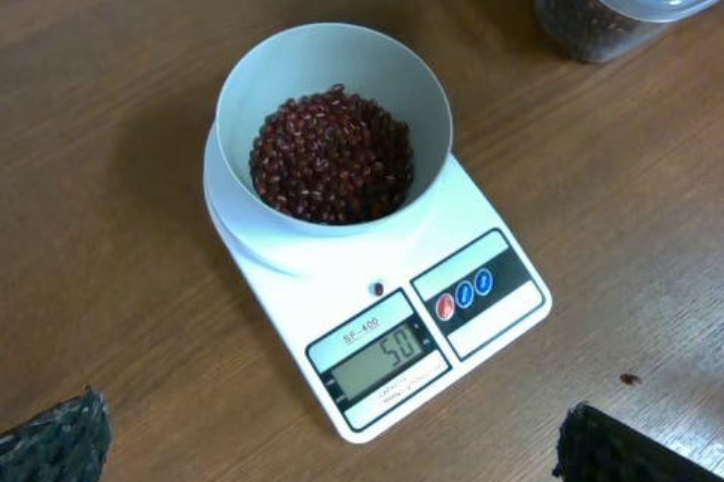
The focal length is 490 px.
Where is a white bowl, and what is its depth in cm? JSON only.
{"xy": [317, 55], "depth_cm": 27.6}
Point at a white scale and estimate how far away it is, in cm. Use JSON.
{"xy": [387, 346], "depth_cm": 27.8}
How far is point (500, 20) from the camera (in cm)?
38.2
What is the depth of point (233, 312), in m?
0.297
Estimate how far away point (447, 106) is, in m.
0.248
